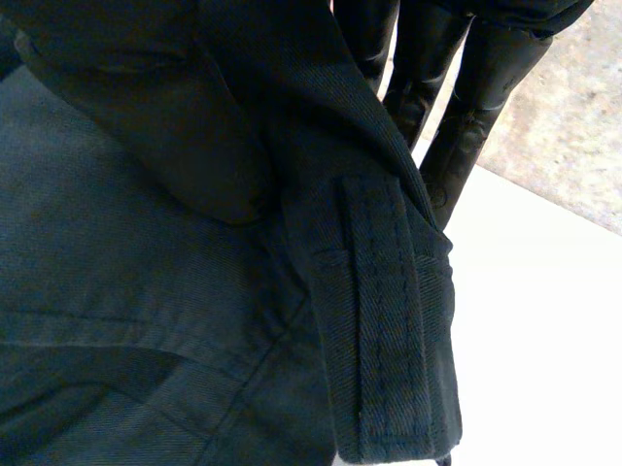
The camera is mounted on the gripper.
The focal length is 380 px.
Where along the depth axis is pixel (567, 333), counting from the camera?
Answer:
Looks like 290 mm.
Where along the depth axis is pixel (533, 247), counting from the camera?
Answer:
Looks like 408 mm.
Where along the depth axis is pixel (607, 261), counting from the camera?
Answer:
Looks like 440 mm.
Where along the depth axis is pixel (512, 303), counting from the camera?
Answer:
Looks like 302 mm.
